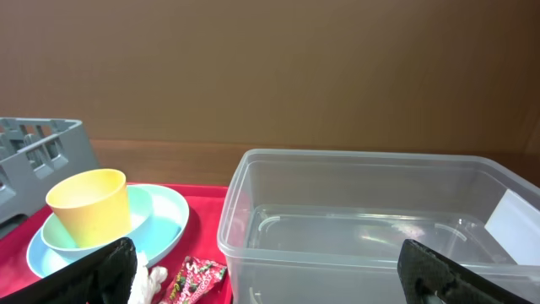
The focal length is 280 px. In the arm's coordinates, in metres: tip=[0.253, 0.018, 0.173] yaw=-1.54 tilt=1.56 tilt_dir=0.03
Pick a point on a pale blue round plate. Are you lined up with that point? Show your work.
Pale blue round plate: at (162, 231)
Where the gripper would land if lowered straight down: below the image
Gap right in the image ≈ -0.139 m
Gap up in the image ≈ 0.207 m
Image right, in the arm's axes = (cos(yaw), sin(yaw)) = (cos(-1.54), sin(-1.54)) = (0.031, -1.000)
Image up, in the arm's axes = (-sin(yaw), cos(yaw)) = (1.000, 0.031)
Move = gap right × image right + gap up × image up = -0.139 × (0.031, -1.000) + 0.207 × (1.000, 0.031) = (0.203, 0.145) m
Target = tip + move = (0.253, 0.018) + (0.203, 0.145) = (0.456, 0.163) m
Distance to move = √(0.203² + 0.145²) = 0.249 m
Lined up (within 0.02 m)? 0.249 ≥ 0.02, so no
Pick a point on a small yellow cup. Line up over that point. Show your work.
Small yellow cup: at (87, 211)
Where the gripper would land if lowered straight down: below the image
Gap right in the image ≈ -0.188 m
Gap up in the image ≈ 0.157 m
Image right, in the arm's axes = (cos(yaw), sin(yaw)) = (cos(-1.54), sin(-1.54)) = (0.031, -1.000)
Image up, in the arm's axes = (-sin(yaw), cos(yaw)) = (1.000, 0.031)
Move = gap right × image right + gap up × image up = -0.188 × (0.031, -1.000) + 0.157 × (1.000, 0.031) = (0.151, 0.193) m
Target = tip + move = (0.253, 0.018) + (0.151, 0.193) = (0.404, 0.211) m
Distance to move = √(0.151² + 0.193²) = 0.245 m
Lined up before moving (within 0.02 m)? 0.245 ≥ 0.02, so no
